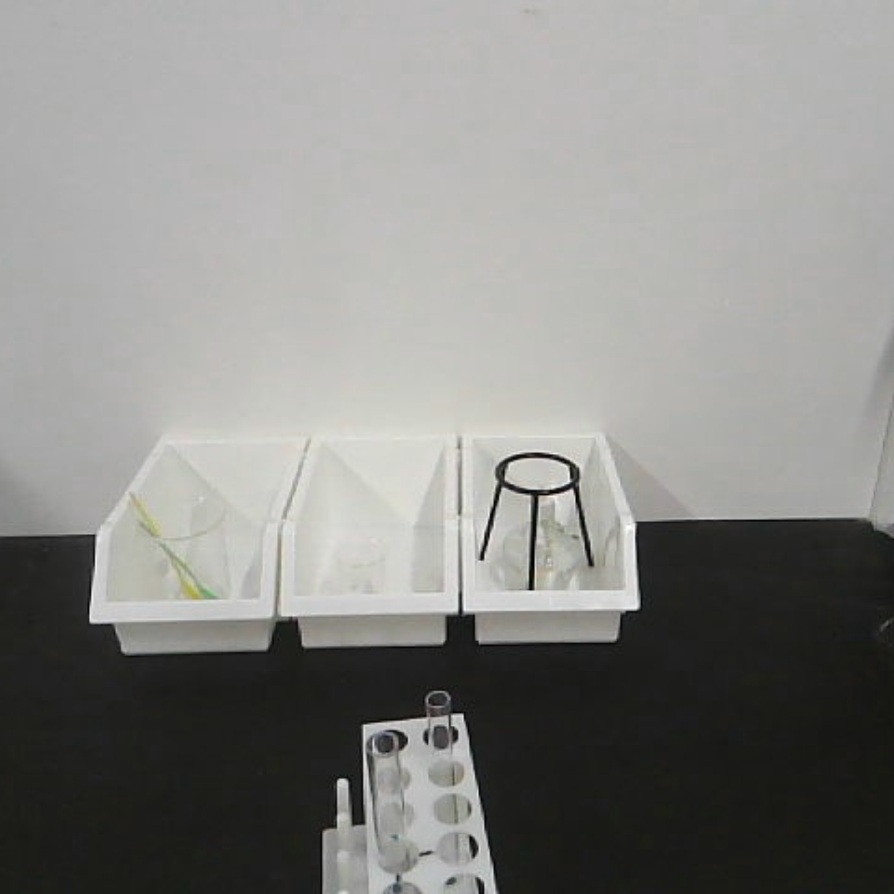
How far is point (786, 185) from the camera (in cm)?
89.3
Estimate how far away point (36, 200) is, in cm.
86.6
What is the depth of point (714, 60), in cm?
84.0
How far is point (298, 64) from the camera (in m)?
0.831
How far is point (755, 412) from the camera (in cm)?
98.1
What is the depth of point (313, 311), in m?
0.919
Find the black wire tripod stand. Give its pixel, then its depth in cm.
(572, 485), 98.7 cm
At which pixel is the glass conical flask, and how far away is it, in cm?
(557, 565), 91.6 cm
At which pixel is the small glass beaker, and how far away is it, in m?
(362, 559), 0.946 m
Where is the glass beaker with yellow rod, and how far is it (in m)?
(190, 537), 0.981 m
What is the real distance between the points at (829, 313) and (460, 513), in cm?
44.0
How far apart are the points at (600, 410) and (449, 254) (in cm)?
22.9
